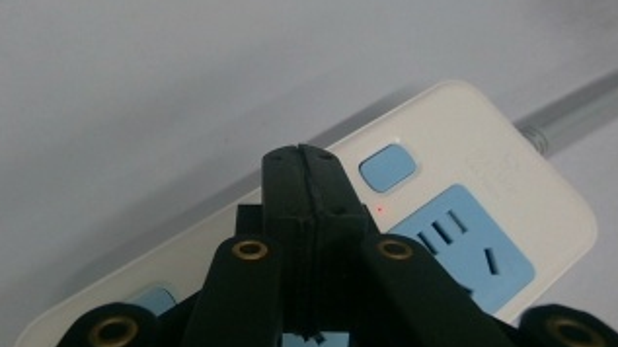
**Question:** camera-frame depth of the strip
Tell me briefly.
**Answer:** 13.4 cm from the camera.

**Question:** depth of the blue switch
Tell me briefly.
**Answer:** 13.2 cm from the camera.

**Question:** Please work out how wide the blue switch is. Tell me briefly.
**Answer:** Probably around 1.1 cm.

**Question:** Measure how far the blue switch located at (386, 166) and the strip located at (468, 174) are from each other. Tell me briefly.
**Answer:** 2.7 cm

